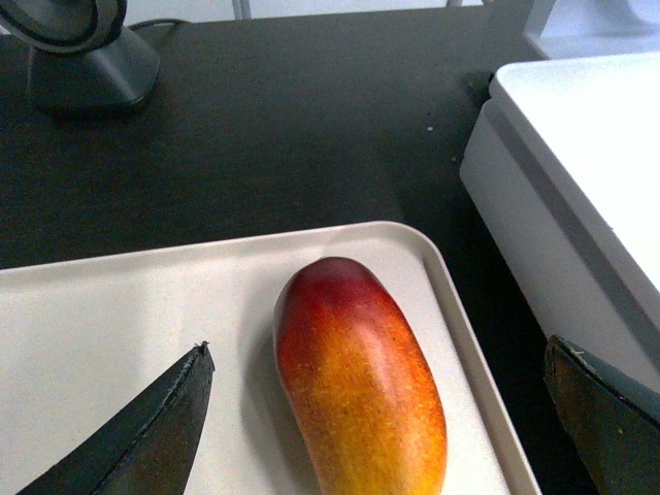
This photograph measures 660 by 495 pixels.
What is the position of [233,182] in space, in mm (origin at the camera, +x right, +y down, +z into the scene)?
(-77, -55, 301)

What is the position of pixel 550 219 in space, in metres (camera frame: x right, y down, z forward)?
(0.100, -0.018, 0.195)

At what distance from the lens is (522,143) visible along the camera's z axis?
212 mm

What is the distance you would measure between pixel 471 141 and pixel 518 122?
0.048 m

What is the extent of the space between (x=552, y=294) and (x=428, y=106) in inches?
8.98

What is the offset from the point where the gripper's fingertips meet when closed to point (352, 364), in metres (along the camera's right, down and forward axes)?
(-0.004, 0.017, 0.055)

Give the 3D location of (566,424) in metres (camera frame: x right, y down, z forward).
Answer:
(0.050, 0.037, 0.091)

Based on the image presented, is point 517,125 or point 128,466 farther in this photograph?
point 517,125

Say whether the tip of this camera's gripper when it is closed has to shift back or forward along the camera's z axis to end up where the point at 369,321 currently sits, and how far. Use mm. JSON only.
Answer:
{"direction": "forward", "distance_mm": 65}

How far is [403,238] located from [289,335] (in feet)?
0.375

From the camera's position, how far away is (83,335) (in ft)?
0.730

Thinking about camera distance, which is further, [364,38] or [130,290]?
[364,38]

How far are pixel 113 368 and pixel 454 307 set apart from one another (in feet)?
0.596

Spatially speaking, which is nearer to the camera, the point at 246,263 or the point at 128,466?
the point at 128,466

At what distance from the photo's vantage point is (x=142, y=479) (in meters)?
0.071

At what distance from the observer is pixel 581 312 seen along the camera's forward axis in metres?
0.179

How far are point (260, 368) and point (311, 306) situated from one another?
0.062m

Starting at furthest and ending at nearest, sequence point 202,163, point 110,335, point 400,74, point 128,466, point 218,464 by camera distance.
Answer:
1. point 400,74
2. point 202,163
3. point 110,335
4. point 218,464
5. point 128,466

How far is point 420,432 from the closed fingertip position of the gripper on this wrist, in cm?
6.4

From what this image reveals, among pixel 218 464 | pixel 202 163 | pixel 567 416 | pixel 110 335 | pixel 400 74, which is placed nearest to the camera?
pixel 567 416

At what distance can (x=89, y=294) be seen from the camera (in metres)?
0.237

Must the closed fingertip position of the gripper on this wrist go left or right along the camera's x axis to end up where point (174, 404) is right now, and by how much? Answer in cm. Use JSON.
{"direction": "left", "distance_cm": 4.0}

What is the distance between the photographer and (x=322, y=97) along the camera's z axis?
373mm

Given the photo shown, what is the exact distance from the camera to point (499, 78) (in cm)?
22.6

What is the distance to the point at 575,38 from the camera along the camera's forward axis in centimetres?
33.8

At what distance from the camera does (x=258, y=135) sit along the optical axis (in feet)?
1.102

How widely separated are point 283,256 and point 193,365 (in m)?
0.167
